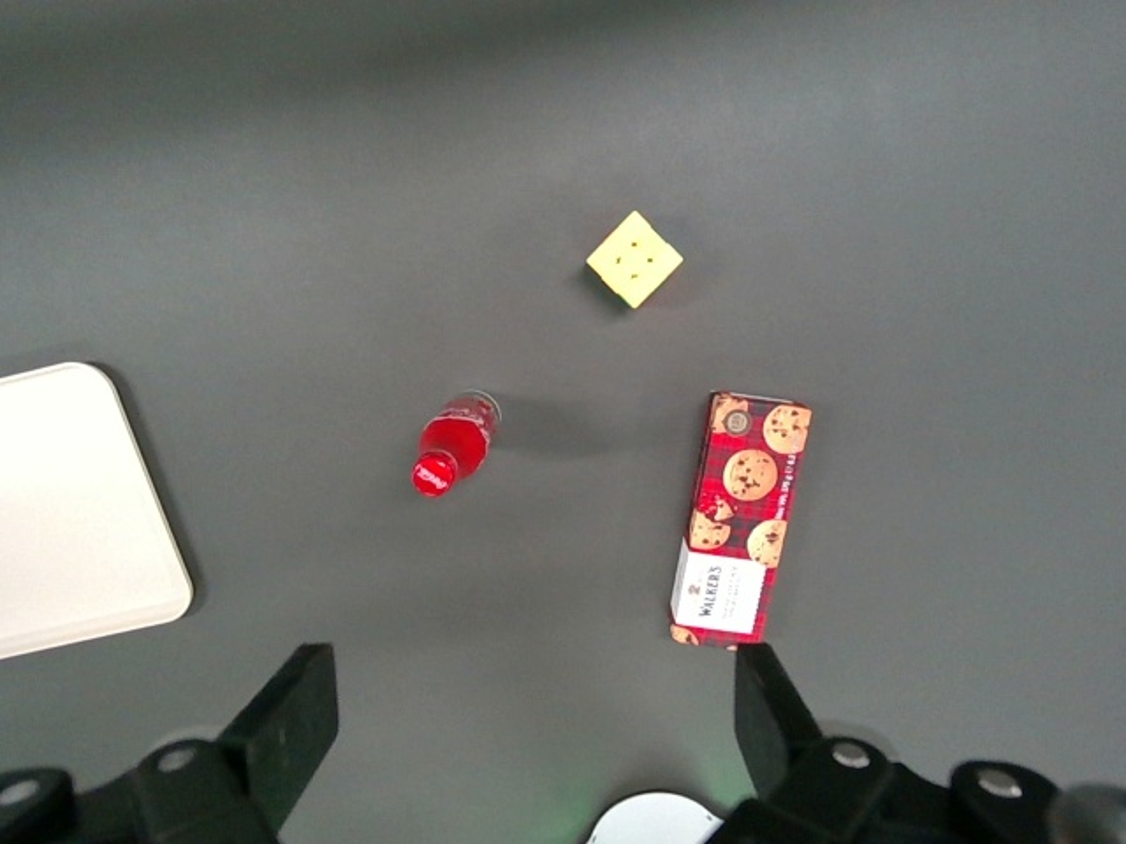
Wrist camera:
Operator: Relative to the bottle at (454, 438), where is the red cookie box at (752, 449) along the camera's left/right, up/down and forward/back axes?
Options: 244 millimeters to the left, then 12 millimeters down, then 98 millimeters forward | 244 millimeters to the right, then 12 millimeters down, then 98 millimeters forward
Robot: 244 millimeters to the right, then 12 millimeters down, then 98 millimeters forward
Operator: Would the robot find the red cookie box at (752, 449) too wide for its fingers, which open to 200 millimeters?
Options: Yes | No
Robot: No
